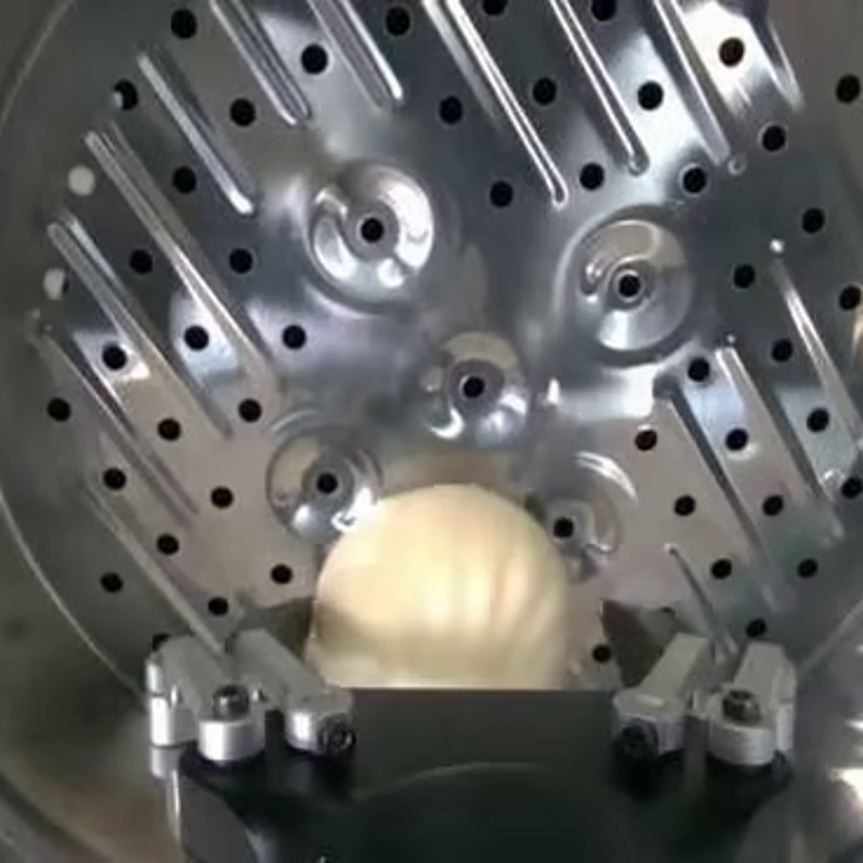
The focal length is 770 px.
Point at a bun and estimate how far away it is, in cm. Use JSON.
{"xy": [439, 587], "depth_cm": 20.0}
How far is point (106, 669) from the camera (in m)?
0.233
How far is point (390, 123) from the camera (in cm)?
20.3
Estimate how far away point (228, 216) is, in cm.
20.8
